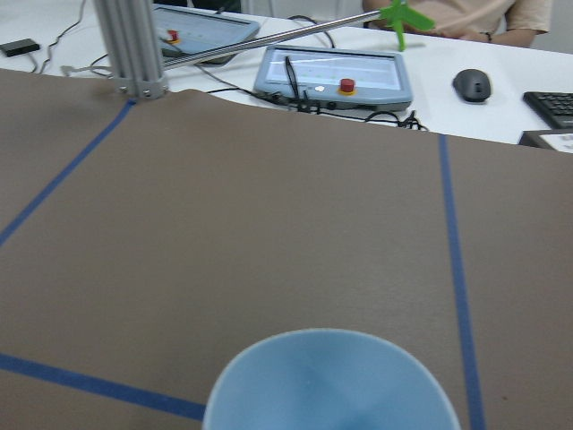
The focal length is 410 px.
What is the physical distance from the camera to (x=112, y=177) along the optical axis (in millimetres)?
438

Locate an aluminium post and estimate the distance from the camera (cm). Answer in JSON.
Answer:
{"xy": [130, 45], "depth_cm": 51.0}

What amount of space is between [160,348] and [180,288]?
0.180 feet

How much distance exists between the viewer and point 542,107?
791mm

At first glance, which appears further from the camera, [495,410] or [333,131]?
[333,131]

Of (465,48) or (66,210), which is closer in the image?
(66,210)

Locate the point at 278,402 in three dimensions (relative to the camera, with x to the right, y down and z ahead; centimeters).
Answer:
(-0.4, 9.2, 20.2)

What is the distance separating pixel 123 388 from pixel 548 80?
1.032 m

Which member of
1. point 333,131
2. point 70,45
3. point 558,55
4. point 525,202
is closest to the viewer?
point 525,202

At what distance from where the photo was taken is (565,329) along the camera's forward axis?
1.071ft

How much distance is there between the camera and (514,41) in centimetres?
125.5

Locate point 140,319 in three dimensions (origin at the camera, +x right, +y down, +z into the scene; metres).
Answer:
(-0.112, 0.081, 0.314)

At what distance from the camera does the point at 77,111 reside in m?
0.534

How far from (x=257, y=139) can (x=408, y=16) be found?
0.674 m

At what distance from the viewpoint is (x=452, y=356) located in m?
0.305

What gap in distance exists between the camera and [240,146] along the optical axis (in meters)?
0.494

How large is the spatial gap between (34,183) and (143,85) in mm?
197

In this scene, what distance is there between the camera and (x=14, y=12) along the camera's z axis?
3.531 feet
